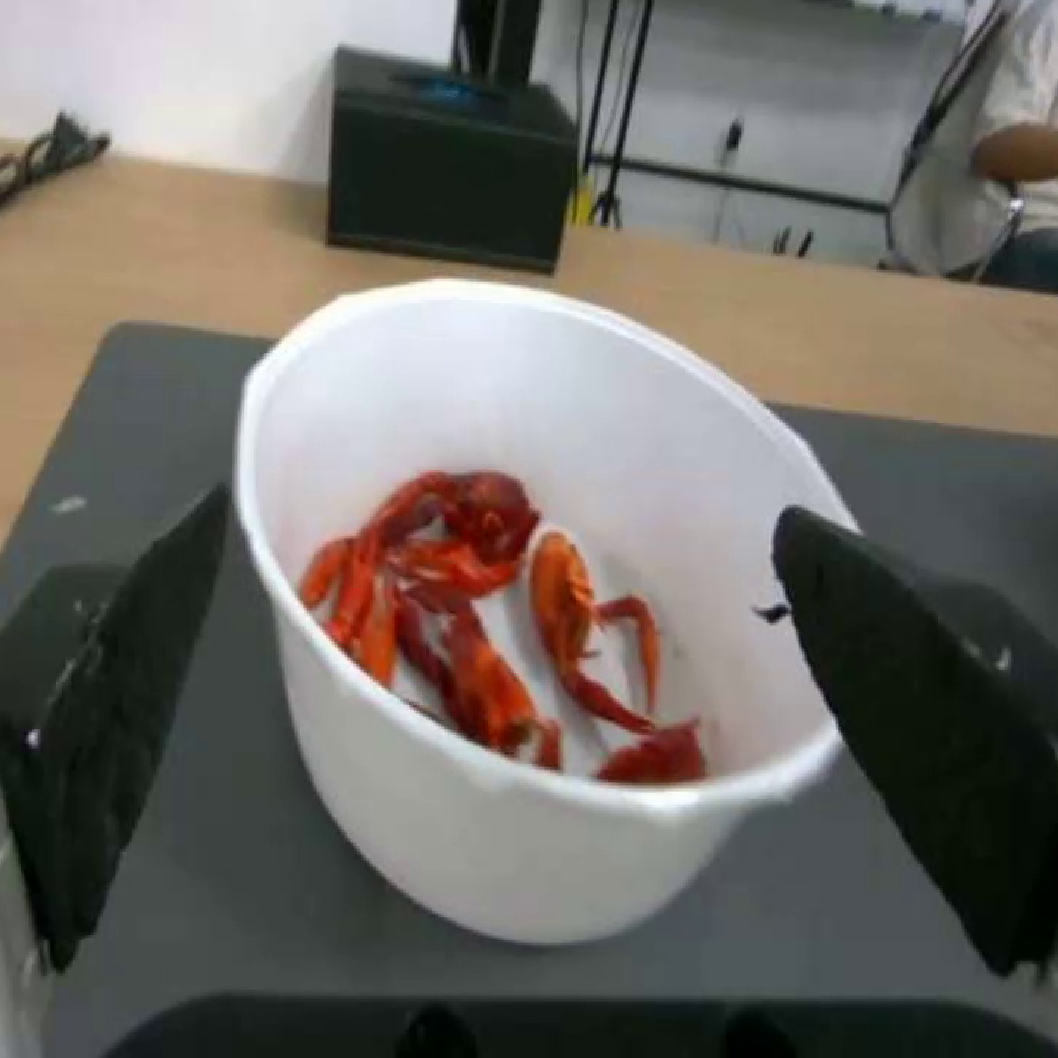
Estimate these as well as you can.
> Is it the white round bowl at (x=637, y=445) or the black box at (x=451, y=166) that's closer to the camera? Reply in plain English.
Weighing the white round bowl at (x=637, y=445) against the black box at (x=451, y=166) for camera distance, the nearer is the white round bowl.
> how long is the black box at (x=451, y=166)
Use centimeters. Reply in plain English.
In the real world, the longest dimension of the black box at (x=451, y=166) is about 20cm.
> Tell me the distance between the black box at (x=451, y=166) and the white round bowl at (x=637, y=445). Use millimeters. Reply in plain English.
Straight-line distance, the black box at (x=451, y=166) to the white round bowl at (x=637, y=445): 312mm.
